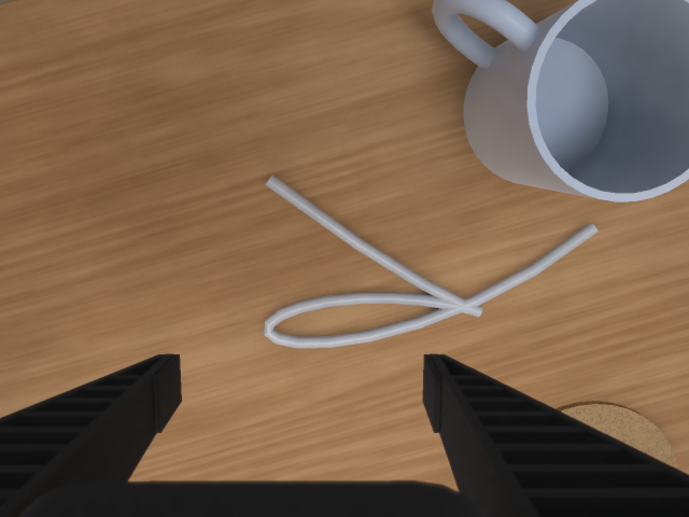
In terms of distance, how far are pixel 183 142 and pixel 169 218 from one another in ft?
0.125

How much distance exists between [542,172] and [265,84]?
5.46 inches

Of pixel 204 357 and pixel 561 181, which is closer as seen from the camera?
pixel 561 181

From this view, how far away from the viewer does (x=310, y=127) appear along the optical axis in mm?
284

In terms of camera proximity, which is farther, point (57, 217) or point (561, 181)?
point (57, 217)

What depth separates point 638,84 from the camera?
10.03 inches

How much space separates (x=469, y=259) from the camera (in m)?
0.300

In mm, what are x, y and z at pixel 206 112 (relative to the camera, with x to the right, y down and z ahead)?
(-67, -71, 280)

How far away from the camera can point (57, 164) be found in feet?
0.925

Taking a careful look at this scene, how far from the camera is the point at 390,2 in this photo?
0.274 metres

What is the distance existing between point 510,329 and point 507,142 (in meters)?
0.117

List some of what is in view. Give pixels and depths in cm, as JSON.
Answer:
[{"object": "mug", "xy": [596, 93], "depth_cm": 28.3}]

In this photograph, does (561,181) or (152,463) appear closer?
(561,181)

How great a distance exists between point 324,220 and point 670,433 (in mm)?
228

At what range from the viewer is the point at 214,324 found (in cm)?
30.1

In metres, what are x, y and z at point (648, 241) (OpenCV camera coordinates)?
(0.159, -0.009, 0.302)

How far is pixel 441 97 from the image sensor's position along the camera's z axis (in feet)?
0.931

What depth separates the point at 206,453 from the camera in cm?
31.5
